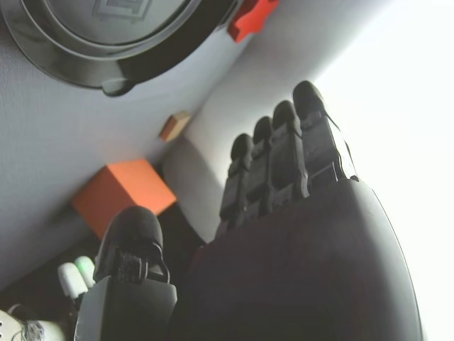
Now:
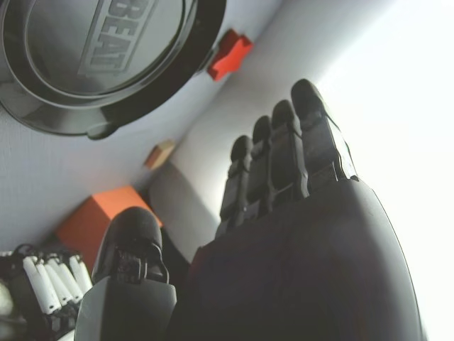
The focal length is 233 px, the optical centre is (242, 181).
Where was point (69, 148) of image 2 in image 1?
[85, 109]
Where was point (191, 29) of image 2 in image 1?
out of view
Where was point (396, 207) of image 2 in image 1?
[422, 187]
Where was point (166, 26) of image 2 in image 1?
out of view
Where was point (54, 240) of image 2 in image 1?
[71, 210]
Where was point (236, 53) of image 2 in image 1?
[260, 10]
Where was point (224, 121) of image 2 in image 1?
[242, 91]
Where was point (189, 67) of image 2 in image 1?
[211, 20]
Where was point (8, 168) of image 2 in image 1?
[23, 125]
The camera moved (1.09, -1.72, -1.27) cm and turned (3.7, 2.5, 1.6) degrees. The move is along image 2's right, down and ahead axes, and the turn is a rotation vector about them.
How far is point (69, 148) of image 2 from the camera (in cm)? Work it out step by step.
Same point in image 1: (85, 109)
Lens distortion: small
With the camera's turn undone = (85, 109) rotated by (-3.7, -2.5, -1.6) degrees = (71, 128)
Shift in y = 128 - 148 = -20 px
Pixels from centre = 128 - 181 = -53 px
Depth = (focal length * move down - pixels from centre * move ahead) / shift = (233 * (-1.72) - (-53) * (-1.27)) / (-20) = (-400.76 - 67.31) / (-20) = -468.07 / (-20) = 23.4 cm
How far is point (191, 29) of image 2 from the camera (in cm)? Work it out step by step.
Same point in image 1: out of view, so can't triangulate
Depth: about 19.1 cm
